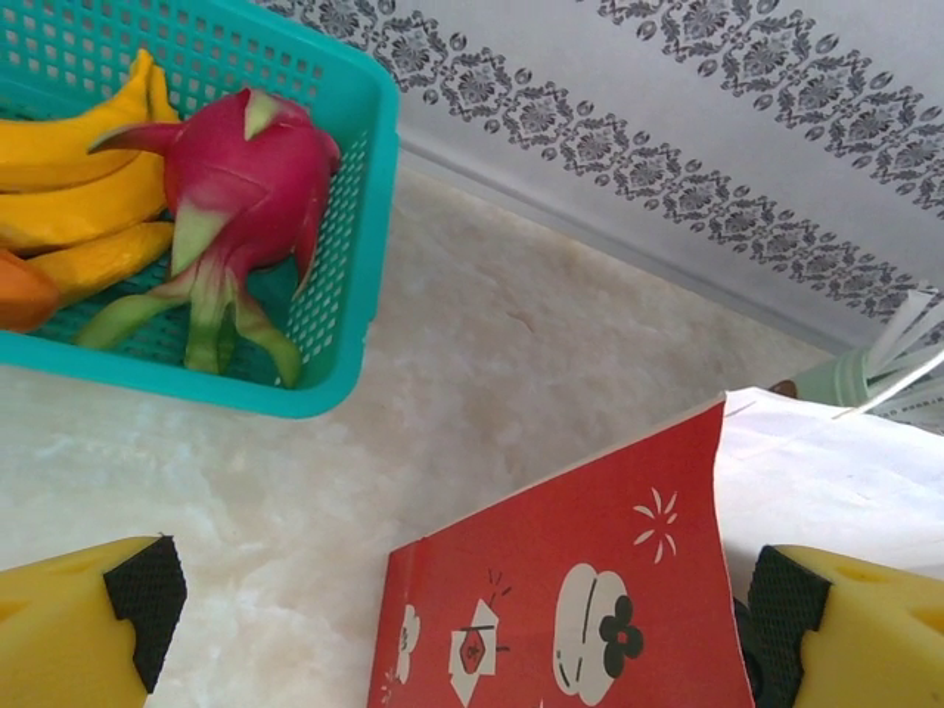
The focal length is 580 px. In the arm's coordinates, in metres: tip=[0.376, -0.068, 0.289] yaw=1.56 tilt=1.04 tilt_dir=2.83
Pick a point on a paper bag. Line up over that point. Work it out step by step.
Paper bag: pixel (575, 590)
Where the gripper would land: (232, 643)
Offset right in the picture ≈ 0.081 m
Offset up in the picture ≈ 0.011 m
Picture right, in the arm's axes = (cos(yaw), sin(yaw)) = (cos(1.56), sin(1.56)) = (0.011, 1.000)
Picture up, in the arm's axes = (-sin(yaw), cos(yaw)) = (-1.000, 0.011)
Move = offset right * picture right + offset up * picture up = 0.081 * (0.011, 1.000) + 0.011 * (-1.000, 0.011) = (-0.010, 0.081) m
New position = tip + move = (0.376, -0.068) + (-0.010, 0.081) = (0.366, 0.013) m
Distance to move = sqrt((-0.010)^2 + 0.081^2) = 0.082 m
Lined up before the move (within 0.02 m)? 0.082 >= 0.02, so no
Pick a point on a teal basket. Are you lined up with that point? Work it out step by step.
Teal basket: pixel (356, 221)
Where the gripper would land: (232, 643)
Offset right in the picture ≈ 0.013 m
Offset up in the picture ≈ 0.216 m
Picture right, in the arm's axes = (cos(yaw), sin(yaw)) = (cos(1.56), sin(1.56)) = (0.011, 1.000)
Picture up, in the arm's axes = (-sin(yaw), cos(yaw)) = (-1.000, 0.011)
Move = offset right * picture right + offset up * picture up = 0.013 * (0.011, 1.000) + 0.216 * (-1.000, 0.011) = (-0.216, 0.015) m
New position = tip + move = (0.376, -0.068) + (-0.216, 0.015) = (0.160, -0.053) m
Distance to move = sqrt((-0.216)^2 + 0.015^2) = 0.217 m
Lined up (within 0.02 m)? 0.217 >= 0.02, so no
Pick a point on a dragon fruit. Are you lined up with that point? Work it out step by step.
Dragon fruit: pixel (244, 161)
Where the gripper would land: (232, 643)
Offset right in the picture ≈ -0.054 m, ignoring height (the point only appears right of the landing spot because of the viewpoint)
Offset up in the picture ≈ 0.232 m
Picture right, in the arm's axes = (cos(yaw), sin(yaw)) = (cos(1.56), sin(1.56)) = (0.011, 1.000)
Picture up, in the arm's axes = (-sin(yaw), cos(yaw)) = (-1.000, 0.011)
Move = offset right * picture right + offset up * picture up = -0.054 * (0.011, 1.000) + 0.232 * (-1.000, 0.011) = (-0.233, -0.051) m
New position = tip + move = (0.376, -0.068) + (-0.233, -0.051) = (0.143, -0.119) m
Distance to move = sqrt((-0.233)^2 + (-0.051)^2) = 0.239 m
Lined up (within 0.02 m)? 0.239 >= 0.02, so no
